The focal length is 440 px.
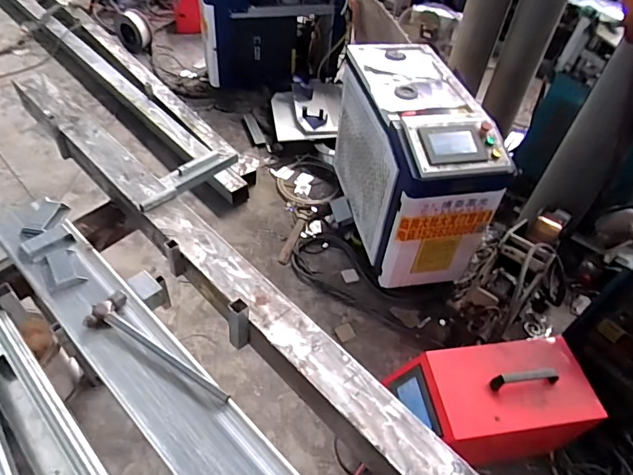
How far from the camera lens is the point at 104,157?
1.201 meters

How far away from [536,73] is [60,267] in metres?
2.303

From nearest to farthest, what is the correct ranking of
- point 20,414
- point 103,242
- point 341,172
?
point 20,414 < point 103,242 < point 341,172

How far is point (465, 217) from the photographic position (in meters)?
1.565

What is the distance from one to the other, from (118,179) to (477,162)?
1.057 metres

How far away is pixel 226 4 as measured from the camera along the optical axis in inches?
92.48

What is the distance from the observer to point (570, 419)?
120.4 cm

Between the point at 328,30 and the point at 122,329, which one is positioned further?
the point at 328,30

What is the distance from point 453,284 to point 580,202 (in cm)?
56.0

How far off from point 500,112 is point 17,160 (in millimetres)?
2521

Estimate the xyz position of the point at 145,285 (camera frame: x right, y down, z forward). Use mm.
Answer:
(-382, 107, 987)

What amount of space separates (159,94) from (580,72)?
211.6cm

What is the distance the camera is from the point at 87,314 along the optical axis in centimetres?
91.1

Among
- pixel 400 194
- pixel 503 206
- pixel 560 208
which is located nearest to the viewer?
pixel 400 194

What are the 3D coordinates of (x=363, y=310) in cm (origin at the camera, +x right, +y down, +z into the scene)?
(19.2, 30.0, 182.2)

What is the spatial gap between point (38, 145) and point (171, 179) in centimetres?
147.7

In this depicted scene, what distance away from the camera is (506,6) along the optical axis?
203.9cm

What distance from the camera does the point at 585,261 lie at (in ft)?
6.244

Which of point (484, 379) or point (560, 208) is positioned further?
point (560, 208)

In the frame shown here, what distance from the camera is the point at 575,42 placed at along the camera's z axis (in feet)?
5.925

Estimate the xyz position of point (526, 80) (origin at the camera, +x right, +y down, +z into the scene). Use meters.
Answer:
(1.028, -0.769, 2.159)

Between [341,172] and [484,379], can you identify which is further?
[341,172]

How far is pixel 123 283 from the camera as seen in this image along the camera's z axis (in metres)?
0.972
